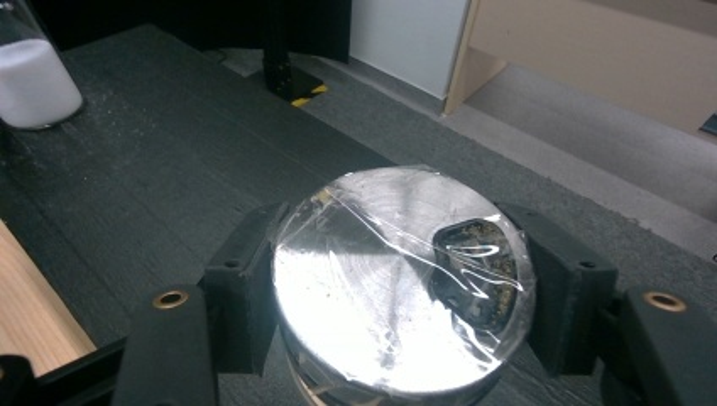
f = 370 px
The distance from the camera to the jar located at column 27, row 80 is 54 cm.
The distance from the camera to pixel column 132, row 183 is 53 cm.
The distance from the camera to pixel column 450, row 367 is 7 cm.
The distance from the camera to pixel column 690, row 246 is 139 cm.
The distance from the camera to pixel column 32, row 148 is 57 cm.
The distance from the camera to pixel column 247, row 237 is 8 cm.
